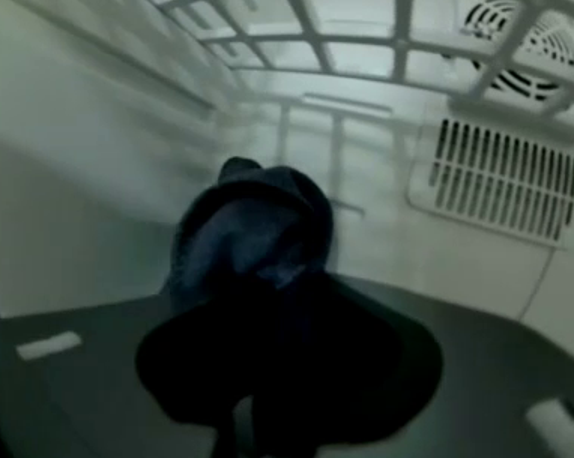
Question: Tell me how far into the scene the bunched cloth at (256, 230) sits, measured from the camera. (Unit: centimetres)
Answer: About 10.4 centimetres

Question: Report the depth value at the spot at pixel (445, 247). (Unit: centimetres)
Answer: About 10.5 centimetres

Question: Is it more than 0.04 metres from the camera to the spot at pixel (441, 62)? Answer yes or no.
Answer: Yes

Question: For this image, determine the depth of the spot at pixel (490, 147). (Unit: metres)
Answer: About 0.088 metres

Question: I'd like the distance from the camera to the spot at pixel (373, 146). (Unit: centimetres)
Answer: About 11.3 centimetres

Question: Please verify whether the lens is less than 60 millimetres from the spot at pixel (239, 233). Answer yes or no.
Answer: No

